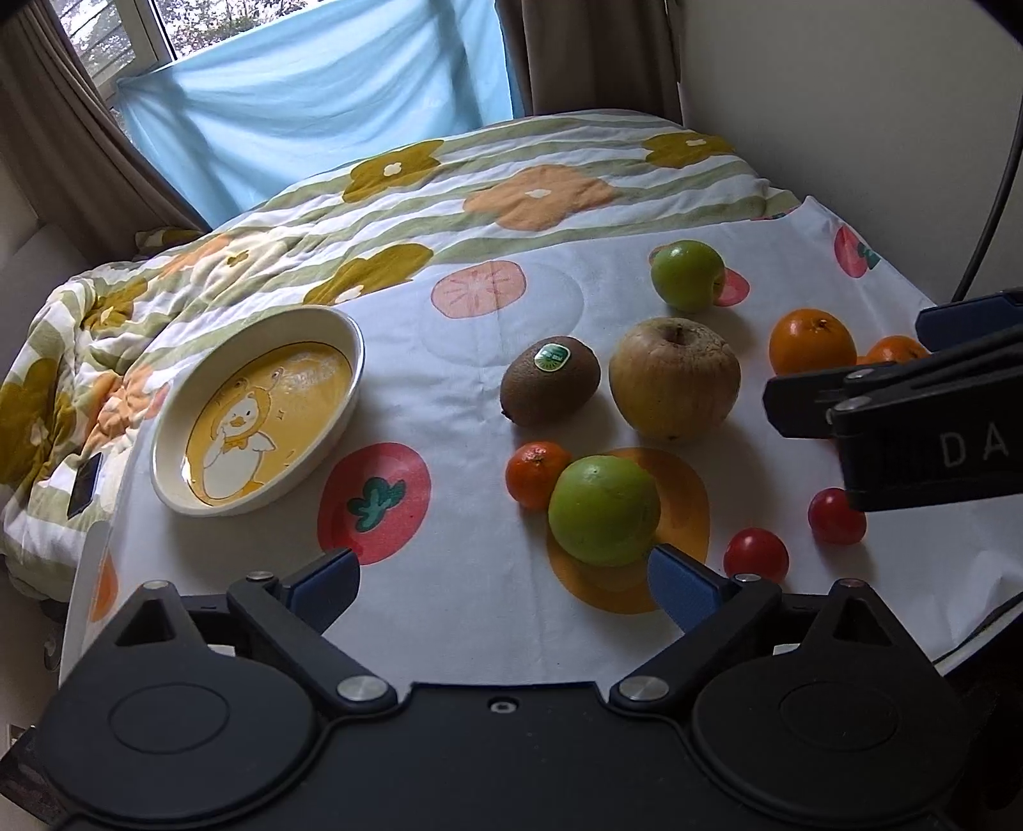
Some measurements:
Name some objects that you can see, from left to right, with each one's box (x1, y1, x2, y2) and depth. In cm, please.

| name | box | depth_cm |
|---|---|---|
| floral striped blanket | [0, 111, 797, 600] | 80.5 |
| light blue cloth | [117, 0, 512, 227] | 112.6 |
| yellow white bowl | [151, 306, 364, 516] | 34.0 |
| brown kiwi | [500, 336, 601, 427] | 26.9 |
| orange fruit | [505, 442, 572, 511] | 24.1 |
| green apple | [548, 456, 660, 566] | 20.7 |
| green apple | [651, 240, 726, 313] | 29.8 |
| red cherry tomato | [724, 527, 790, 583] | 19.7 |
| orange fruit | [769, 309, 857, 375] | 23.9 |
| red cherry tomato | [808, 488, 867, 545] | 20.0 |
| orange fruit | [866, 335, 929, 363] | 22.1 |

